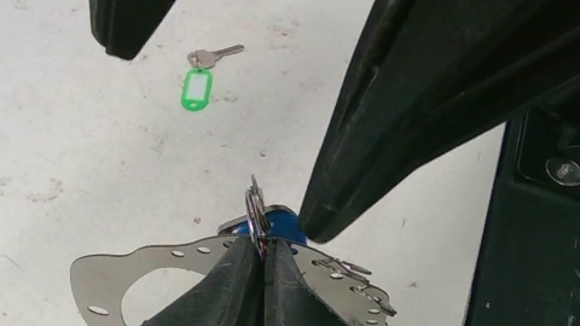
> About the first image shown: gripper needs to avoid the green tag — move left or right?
Right
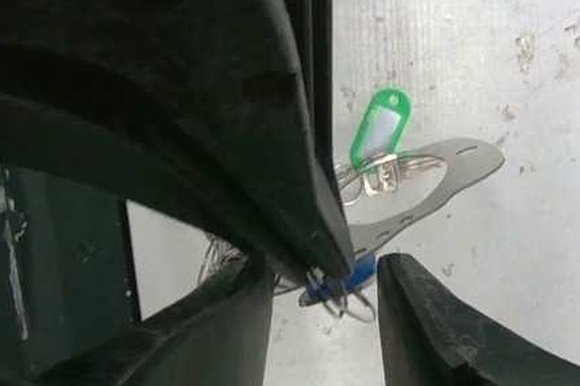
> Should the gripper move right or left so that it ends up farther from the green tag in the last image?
Left
